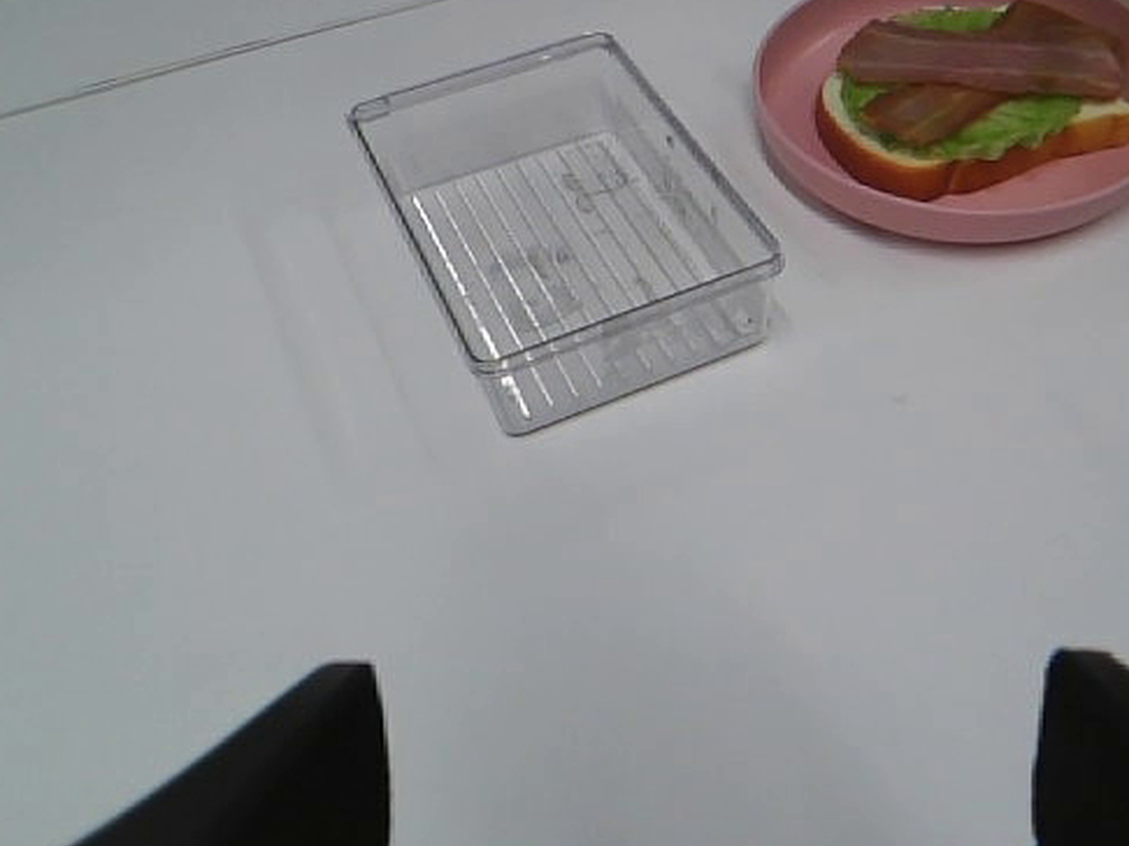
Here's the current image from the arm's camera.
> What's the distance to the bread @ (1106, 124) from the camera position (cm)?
Somewhere near 55.2 centimetres.
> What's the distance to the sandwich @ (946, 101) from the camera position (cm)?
Somewhere near 54.7 centimetres.
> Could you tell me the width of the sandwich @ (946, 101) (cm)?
Somewhere near 15.0 centimetres.
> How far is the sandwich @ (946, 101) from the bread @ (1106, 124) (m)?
It's about 0.078 metres.
